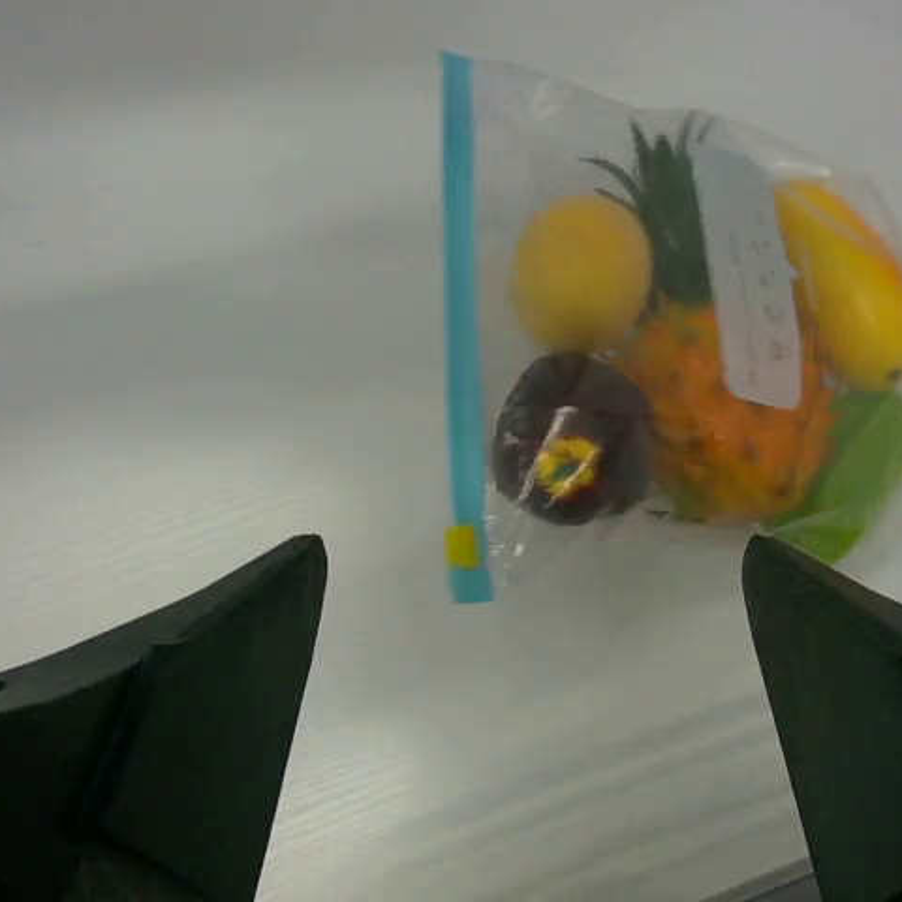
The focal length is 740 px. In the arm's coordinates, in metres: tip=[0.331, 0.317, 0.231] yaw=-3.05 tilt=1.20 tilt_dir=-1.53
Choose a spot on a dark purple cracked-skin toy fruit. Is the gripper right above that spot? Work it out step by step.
Dark purple cracked-skin toy fruit: at (574, 423)
Where the gripper would land: (486, 642)
Offset right in the picture ≈ 0.032 m
Offset up in the picture ≈ 0.081 m
Picture right, in the arm's axes = (cos(yaw), sin(yaw)) = (cos(-3.05), sin(-3.05)) = (-0.996, -0.091)
Picture up, in the arm's axes = (-sin(yaw), cos(yaw)) = (0.091, -0.996)
Move = offset right × picture right + offset up × picture up = 0.032 × (-0.996, -0.091) + 0.081 × (0.091, -0.996) = (-0.025, -0.084) m
New position = tip + move = (0.331, 0.317) + (-0.025, -0.084) = (0.306, 0.233) m
Distance to move = √((-0.025)² + (-0.084)²) = 0.088 m
Lined up (within 0.02 m)? 0.088 ≥ 0.02, so no
